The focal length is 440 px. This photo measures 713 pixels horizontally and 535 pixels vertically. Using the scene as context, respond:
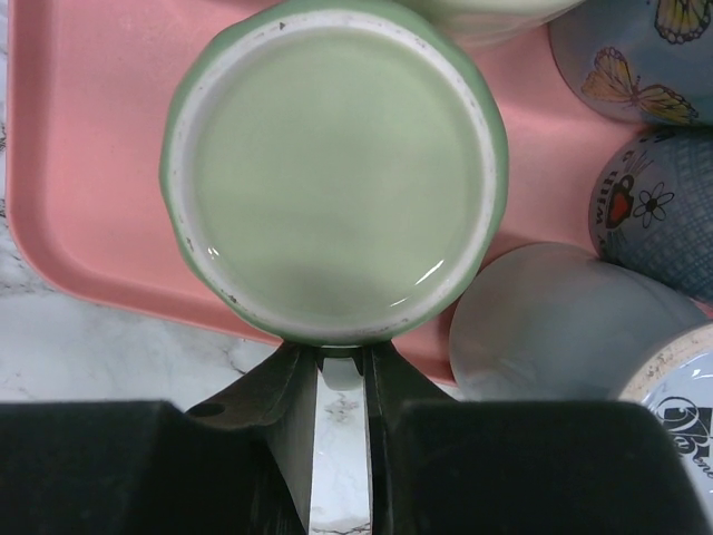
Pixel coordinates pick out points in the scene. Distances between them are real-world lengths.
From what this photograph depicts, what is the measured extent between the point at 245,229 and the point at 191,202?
13mm

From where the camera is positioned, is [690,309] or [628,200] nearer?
[690,309]

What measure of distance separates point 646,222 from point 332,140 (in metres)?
0.119

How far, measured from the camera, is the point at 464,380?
0.179 metres

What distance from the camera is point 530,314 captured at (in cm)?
14.3

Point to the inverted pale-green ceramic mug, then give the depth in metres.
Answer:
(334, 178), 0.099 metres

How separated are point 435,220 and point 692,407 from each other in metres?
0.079

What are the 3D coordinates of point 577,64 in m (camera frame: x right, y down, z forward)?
(0.076, -0.072, 0.152)

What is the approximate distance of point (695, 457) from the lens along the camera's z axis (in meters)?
0.109

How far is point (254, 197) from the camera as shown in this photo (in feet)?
0.322

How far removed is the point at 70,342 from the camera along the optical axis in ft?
0.673

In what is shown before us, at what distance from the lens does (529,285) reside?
15.5cm

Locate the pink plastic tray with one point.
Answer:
(78, 167)

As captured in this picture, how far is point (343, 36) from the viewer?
90 millimetres

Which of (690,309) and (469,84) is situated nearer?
(469,84)

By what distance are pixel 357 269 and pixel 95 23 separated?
147 millimetres

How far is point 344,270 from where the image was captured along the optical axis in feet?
0.339

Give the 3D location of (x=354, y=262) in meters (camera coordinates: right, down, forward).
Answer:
(-0.001, -0.002, 0.103)
